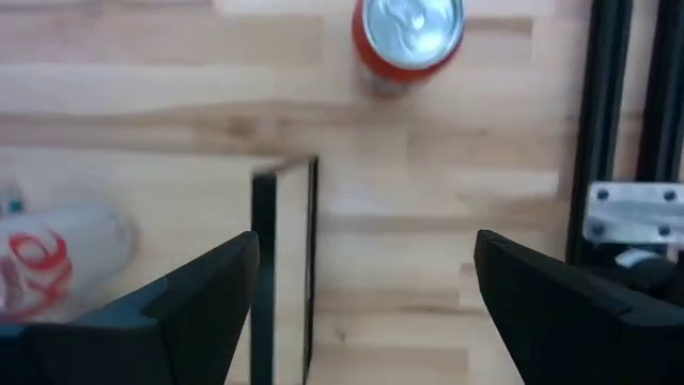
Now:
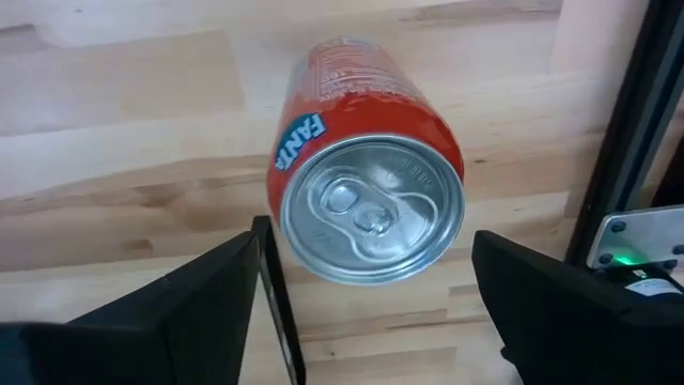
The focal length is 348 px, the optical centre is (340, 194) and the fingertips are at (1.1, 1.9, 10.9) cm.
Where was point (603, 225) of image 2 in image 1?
[589, 193]
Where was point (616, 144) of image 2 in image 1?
[586, 125]
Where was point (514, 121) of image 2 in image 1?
[509, 102]
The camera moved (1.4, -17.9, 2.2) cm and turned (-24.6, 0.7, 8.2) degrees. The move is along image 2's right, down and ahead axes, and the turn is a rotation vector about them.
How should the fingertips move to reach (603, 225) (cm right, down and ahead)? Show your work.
Match in image 1: (589, 193)
Lens distortion: small
Corrected for the turn = (589, 193) rotated by (24.6, -0.7, -8.2) degrees = (599, -7)
Shift in y = -7 - 225 = -232 px
Pixels from centre = -7 - 194 = -201 px
Depth = (focal length · move down - pixels from centre · move ahead) / shift = (348 · (-17.9) - (-201) · 2.2) / (-232) = (-6229.2 - (-442.2)) / (-232) = -5787 / (-232) = 24.9 cm
Right of the camera ≈ 19.0 cm
Down from the camera ≈ 2.3 cm
From the fingertips = (right, down, depth) - fingertips = (19.0, 2.3, 24.9) - (1.1, 1.9, 10.9) = (17.9, 0.4, 14.0) cm
Between the fingers? no
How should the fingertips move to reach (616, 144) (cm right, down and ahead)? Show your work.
Match in image 1: (586, 125)
Lens distortion: small
Corrected for the turn = (586, 125) rotated by (24.6, -0.7, -8.2) degrees = (610, -102)
Shift in y = -102 - 144 = -246 px
Pixels from centre = -102 - 194 = -296 px
Depth = (focal length · move down - pixels from centre · move ahead) / shift = (348 · (-17.9) - (-296) · 2.2) / (-246) = (-6229.2 - (-651.2)) / (-246) = -5578 / (-246) = 22.7 cm
Right of the camera ≈ 18.2 cm
Down from the camera ≈ -3.2 cm
From the fingertips = (right, down, depth) - fingertips = (18.2, -3.2, 22.7) - (1.1, 1.9, 10.9) = (17.1, -5.1, 11.8) cm
Between the fingers? no
